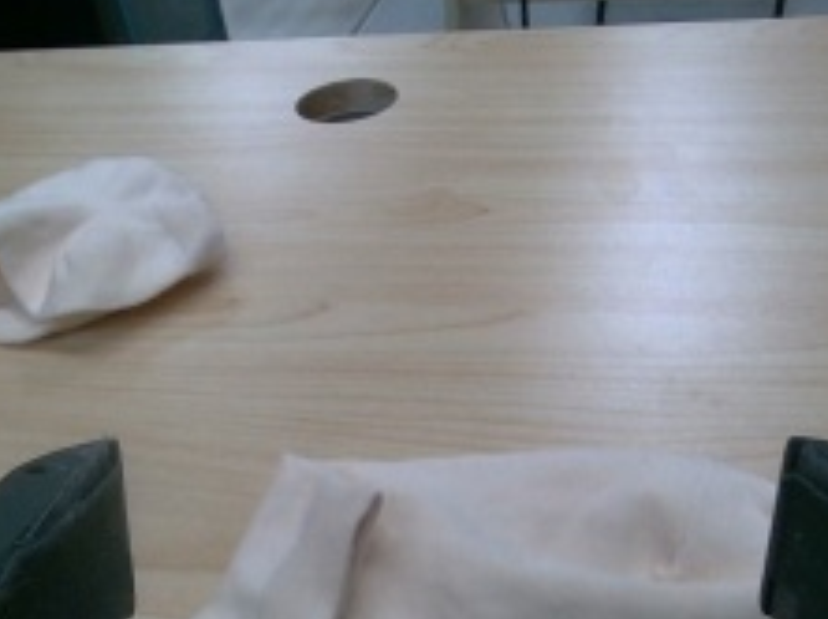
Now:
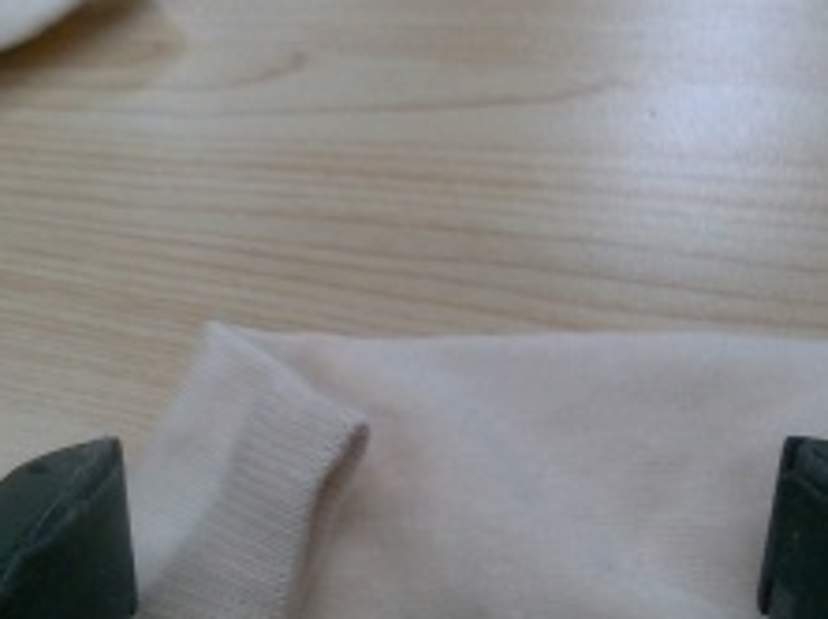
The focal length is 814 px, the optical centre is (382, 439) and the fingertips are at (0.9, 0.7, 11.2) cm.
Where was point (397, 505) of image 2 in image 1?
[398, 545]
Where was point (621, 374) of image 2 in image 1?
[528, 473]
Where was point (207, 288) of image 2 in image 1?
[275, 441]
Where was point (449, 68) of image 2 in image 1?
[418, 308]
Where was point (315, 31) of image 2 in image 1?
[332, 289]
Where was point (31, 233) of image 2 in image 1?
[159, 413]
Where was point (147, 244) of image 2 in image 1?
[235, 417]
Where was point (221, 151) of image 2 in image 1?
[278, 361]
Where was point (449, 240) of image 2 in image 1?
[424, 406]
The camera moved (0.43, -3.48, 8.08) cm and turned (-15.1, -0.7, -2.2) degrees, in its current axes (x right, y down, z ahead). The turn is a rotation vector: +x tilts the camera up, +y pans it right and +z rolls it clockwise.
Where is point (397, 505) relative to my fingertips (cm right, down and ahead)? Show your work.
Match in image 1: (398, 545)
Lens distortion: small
Corrected for the turn = (398, 545) rotated by (15.1, 0.7, 2.2) degrees = (408, 330)
Parallax in y = 330 - 505 = -175 px
Pixels from centre = 330 - 439 = -109 px
Depth = (focal length * move down - pixels from centre * move ahead) / parallax = (814 * (-3.48) - (-109) * 8.08) / (-175) = (-2832.72 - (-880.72)) / (-175) = -1952 / (-175) = 11.2 cm
Right of the camera = (x - centre x) * depth / focal length = (397 - 382) * 11.2 / 814 = 0.2 cm
Down from the camera = (y - centre y) * depth / focal length = (505 - 439) * 11.2 / 814 = 0.9 cm
From the fingertips = (right, down, depth) - fingertips = (0.2, 0.9, 11.2) - (0.9, 0.7, 11.2) = (-0.7, 0.2, 0.0) cm
Between the fingers? yes
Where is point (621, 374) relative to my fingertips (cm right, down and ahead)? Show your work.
Match in image 1: (528, 473)
Lens distortion: small
Corrected for the turn = (528, 473) rotated by (15.1, 0.7, 2.2) degrees = (545, 261)
Parallax in y = 261 - 374 = -113 px
Pixels from centre = 261 - 439 = -178 px
Depth = (focal length * move down - pixels from centre * move ahead) / parallax = (814 * (-3.48) - (-178) * 8.08) / (-113) = (-2832.72 - (-1438.24)) / (-113) = -1394.48 / (-113) = 12.3 cm
Right of the camera = (x - centre x) * depth / focal length = (621 - 382) * 12.3 / 814 = 3.6 cm
Down from the camera = (y - centre y) * depth / focal length = (374 - 439) * 12.3 / 814 = -1.0 cm
From the fingertips = (right, down, depth) - fingertips = (3.6, -1.0, 12.3) - (0.9, 0.7, 11.2) = (2.7, -1.7, 1.1) cm
Between the fingers? no
